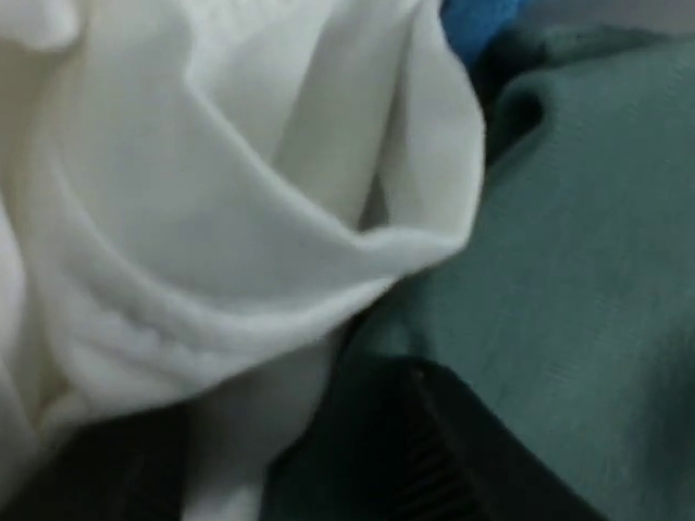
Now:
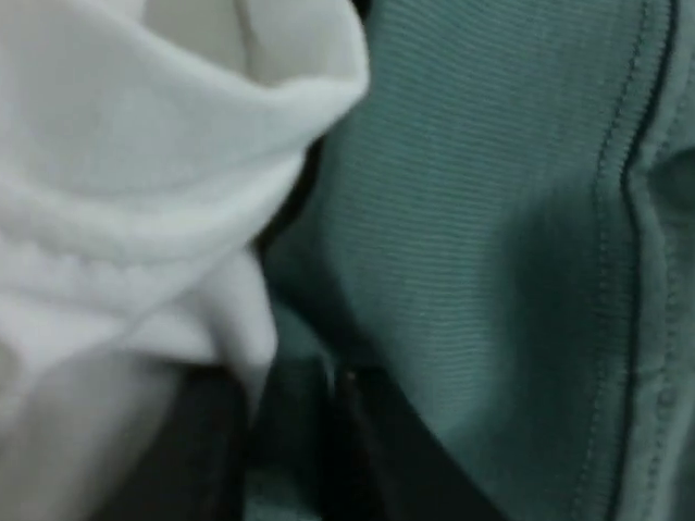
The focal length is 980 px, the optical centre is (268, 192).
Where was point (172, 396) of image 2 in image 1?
moved
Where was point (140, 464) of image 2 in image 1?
on the gripper
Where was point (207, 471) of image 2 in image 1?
on the gripper
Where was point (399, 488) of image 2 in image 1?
on the gripper
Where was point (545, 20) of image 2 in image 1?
out of view
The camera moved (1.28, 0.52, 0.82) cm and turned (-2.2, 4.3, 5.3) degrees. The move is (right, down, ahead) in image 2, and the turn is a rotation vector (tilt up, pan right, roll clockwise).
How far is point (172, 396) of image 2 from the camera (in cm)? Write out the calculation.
Match in image 1: it moved, so can't triangulate
Depth by eye ~ 10.8 cm
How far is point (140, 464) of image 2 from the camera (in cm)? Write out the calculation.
Match in image 1: it moves with the camera, so can't triangulate
Depth by eye ~ 9.1 cm
